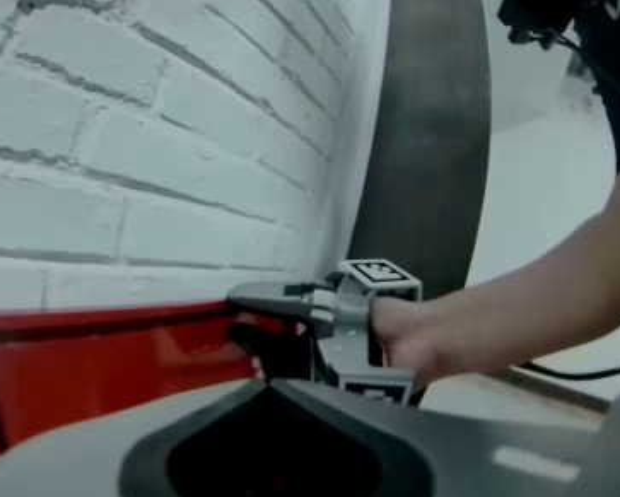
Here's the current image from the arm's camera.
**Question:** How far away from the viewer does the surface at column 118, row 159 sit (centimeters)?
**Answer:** 15.5

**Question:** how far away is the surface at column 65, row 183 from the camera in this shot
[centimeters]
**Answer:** 12.5

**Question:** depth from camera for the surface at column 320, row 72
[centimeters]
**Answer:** 34.6

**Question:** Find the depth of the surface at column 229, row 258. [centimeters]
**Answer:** 27.8

